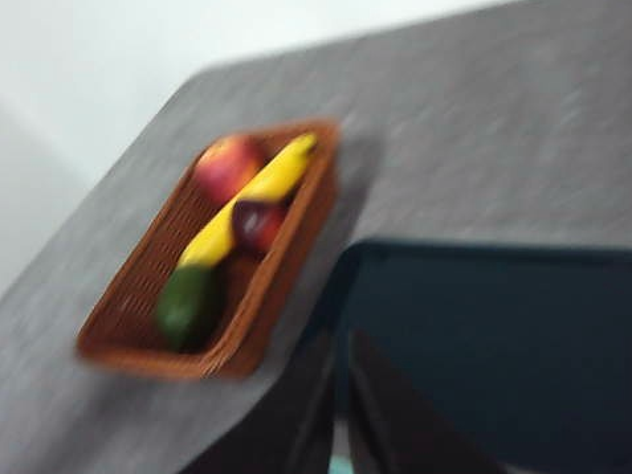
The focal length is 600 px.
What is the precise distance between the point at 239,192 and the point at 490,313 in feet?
0.906

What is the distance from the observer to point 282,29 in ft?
2.878

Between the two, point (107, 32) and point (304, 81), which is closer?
point (304, 81)

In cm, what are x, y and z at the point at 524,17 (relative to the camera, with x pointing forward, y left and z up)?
(65.3, -23.3, 24.6)

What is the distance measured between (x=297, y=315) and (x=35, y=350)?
354mm

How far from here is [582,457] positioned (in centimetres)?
33.5

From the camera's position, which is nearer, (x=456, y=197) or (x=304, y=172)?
(x=456, y=197)

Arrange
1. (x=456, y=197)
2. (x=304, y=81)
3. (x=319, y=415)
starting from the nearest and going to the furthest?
(x=319, y=415) → (x=456, y=197) → (x=304, y=81)

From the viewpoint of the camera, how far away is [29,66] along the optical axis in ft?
4.112

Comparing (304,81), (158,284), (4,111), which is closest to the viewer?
(158,284)

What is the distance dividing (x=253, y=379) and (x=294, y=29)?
0.558 metres

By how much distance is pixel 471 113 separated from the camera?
23.15 inches

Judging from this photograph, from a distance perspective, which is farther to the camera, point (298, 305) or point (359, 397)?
point (298, 305)

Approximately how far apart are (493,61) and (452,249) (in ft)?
0.850

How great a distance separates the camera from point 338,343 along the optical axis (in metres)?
0.478

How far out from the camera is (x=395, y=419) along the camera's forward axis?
0.087m

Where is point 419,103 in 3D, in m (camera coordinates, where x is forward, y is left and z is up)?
(0.644, -0.113, 0.146)

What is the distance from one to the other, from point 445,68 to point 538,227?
27.9 centimetres

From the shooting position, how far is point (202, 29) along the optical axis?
0.946 m

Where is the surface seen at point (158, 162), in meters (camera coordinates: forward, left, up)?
(0.875, 0.229, 0.109)

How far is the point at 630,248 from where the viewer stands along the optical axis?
39.8 cm

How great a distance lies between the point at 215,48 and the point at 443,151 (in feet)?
1.768

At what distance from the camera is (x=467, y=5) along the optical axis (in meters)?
0.720
